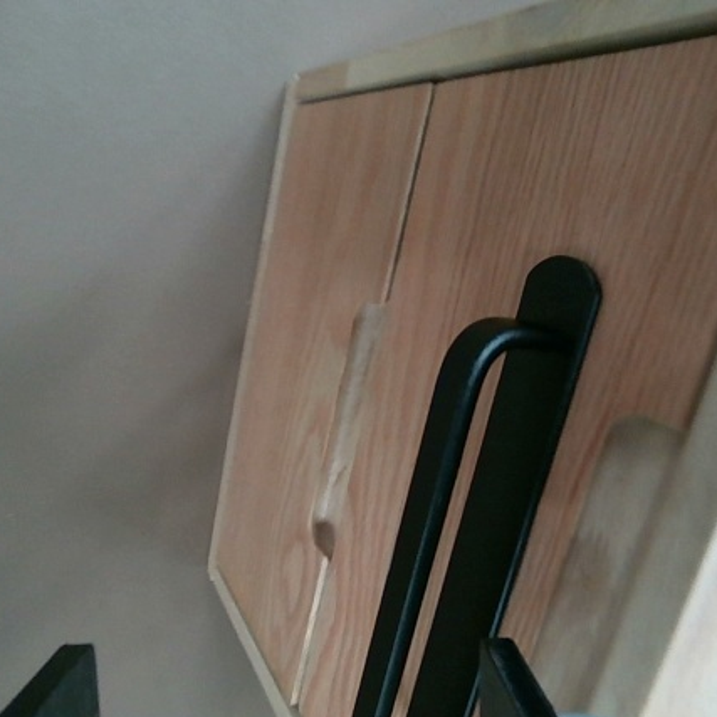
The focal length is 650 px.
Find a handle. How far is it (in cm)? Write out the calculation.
Location: (546, 340)
Edge pixels: (405, 505), (525, 543)
Size in pixels = √((525 − 405)² + (543 − 505)²) = 126 px
True size ≈ 3.9 cm
Distance from the camera = focal length × true size / size in pixels = 650 × 3.9 / 126 = 20.1 cm
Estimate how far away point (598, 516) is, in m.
0.182
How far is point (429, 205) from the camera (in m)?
0.260
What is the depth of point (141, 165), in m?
0.367
